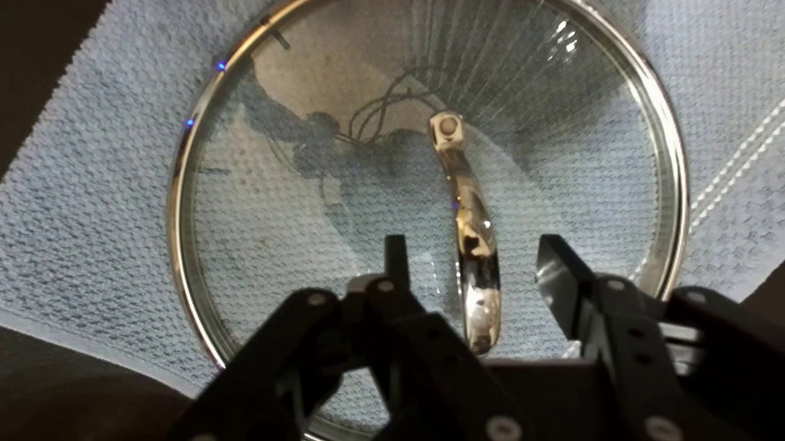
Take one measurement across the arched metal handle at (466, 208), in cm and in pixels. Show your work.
True span ≈ 9.9 cm
Endpoints: (449, 112), (491, 349)
Span in pixels = √((491 − 449)² + (349 − 112)²) = 241 px
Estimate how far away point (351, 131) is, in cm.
21.2
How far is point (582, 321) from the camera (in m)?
0.13
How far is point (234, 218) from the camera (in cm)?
21.5
